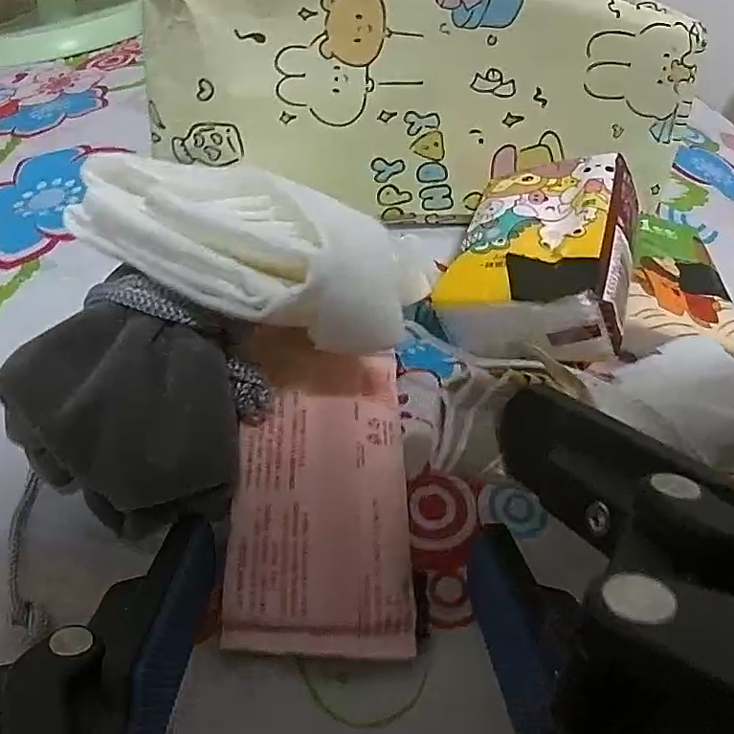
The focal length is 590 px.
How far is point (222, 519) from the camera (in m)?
0.124
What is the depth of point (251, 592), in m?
0.113
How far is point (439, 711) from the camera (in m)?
0.103
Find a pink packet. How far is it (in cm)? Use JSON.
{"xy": [322, 524], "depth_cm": 12.0}
